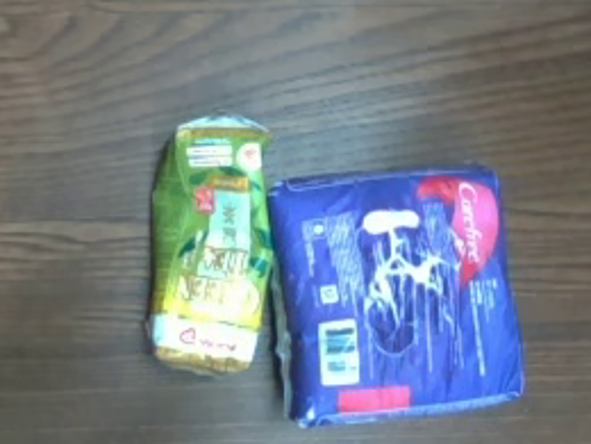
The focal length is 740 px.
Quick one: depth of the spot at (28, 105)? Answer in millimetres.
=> 423
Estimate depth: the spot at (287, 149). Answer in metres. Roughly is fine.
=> 0.45
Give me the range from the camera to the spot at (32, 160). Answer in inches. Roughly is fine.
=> 17
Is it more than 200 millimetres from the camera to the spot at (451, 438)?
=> Yes.
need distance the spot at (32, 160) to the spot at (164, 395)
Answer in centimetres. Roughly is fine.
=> 16
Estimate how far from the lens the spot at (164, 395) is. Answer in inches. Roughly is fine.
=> 17
